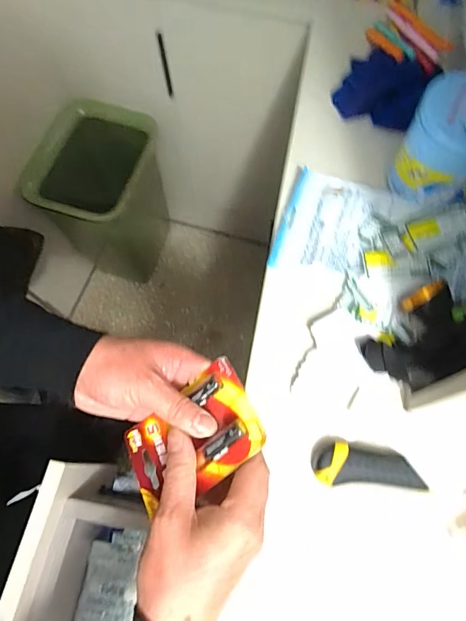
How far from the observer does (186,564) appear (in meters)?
0.255

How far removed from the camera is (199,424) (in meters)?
0.314

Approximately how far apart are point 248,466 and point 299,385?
0.453ft

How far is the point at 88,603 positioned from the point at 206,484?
1.005ft

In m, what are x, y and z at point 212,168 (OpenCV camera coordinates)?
(-0.059, -0.417, 1.161)

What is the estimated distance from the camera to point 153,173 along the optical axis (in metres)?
1.200

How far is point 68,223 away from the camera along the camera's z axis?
1062 mm

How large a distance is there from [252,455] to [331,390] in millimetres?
142

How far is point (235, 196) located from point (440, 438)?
101.4 centimetres

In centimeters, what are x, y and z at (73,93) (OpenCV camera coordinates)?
(-37.2, -50.6, 92.7)

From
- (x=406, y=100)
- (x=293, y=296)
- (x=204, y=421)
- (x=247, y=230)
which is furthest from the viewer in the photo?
(x=247, y=230)

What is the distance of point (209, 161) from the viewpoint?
1132 millimetres

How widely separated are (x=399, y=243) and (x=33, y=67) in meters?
0.855

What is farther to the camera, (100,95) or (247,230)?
(247,230)

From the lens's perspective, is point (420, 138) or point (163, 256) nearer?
point (420, 138)

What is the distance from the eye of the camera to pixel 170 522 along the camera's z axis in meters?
0.272

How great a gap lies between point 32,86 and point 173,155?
372 millimetres

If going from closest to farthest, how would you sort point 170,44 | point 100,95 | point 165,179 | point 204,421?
point 204,421, point 170,44, point 100,95, point 165,179

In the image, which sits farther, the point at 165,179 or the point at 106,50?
the point at 165,179

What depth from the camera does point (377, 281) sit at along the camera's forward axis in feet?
1.440

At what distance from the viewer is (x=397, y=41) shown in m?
0.570

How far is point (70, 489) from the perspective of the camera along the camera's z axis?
450 millimetres

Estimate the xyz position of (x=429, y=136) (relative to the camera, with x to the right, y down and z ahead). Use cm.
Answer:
(21.0, -18.5, 41.1)
